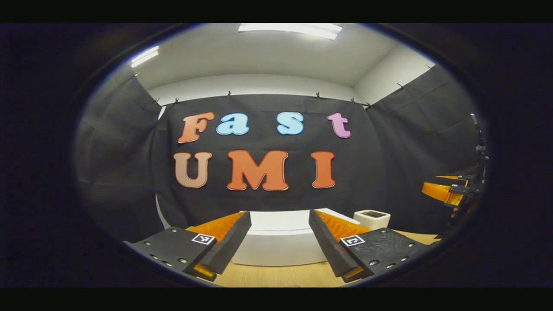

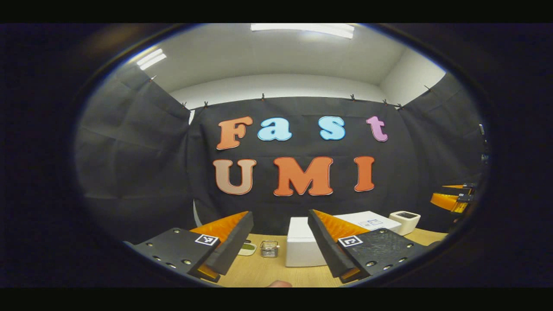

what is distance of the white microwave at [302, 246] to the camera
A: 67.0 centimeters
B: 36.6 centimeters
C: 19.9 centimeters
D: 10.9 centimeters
B

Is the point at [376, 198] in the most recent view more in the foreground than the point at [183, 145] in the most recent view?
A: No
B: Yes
B

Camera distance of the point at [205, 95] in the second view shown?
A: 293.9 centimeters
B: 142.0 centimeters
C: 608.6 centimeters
B

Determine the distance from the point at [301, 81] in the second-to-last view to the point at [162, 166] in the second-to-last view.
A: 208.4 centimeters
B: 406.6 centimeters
A

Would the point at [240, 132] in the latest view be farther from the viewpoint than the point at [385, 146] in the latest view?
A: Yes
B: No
A

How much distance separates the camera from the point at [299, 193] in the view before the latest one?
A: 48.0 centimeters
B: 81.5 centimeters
B

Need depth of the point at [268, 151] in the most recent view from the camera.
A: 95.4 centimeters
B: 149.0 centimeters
A

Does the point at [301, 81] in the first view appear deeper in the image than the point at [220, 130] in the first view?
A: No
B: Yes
B

